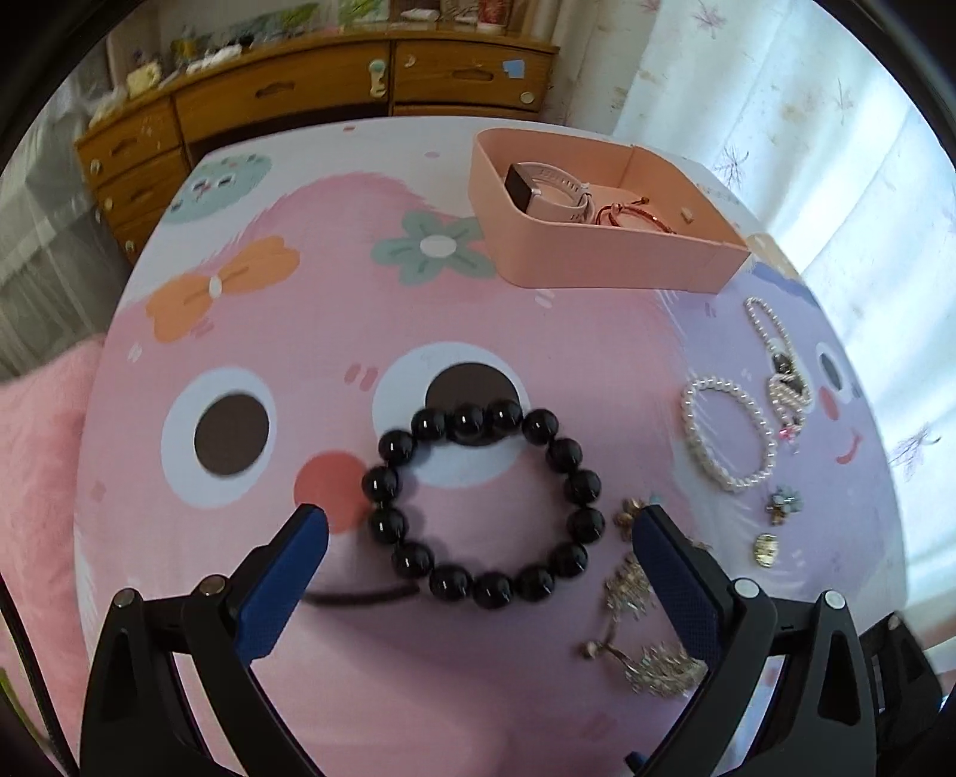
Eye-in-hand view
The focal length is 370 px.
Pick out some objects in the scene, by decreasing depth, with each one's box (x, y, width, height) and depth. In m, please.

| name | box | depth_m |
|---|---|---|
| pink smart watch | [505, 162, 87, 61] | 0.211 |
| pink plastic box | [468, 128, 282, 165] | 0.184 |
| white pearl bracelet | [682, 376, 95, 116] | 0.163 |
| gold earring | [605, 552, 48, 67] | 0.132 |
| black bead bracelet | [361, 400, 244, 210] | 0.119 |
| gold earring | [583, 642, 124, 56] | 0.116 |

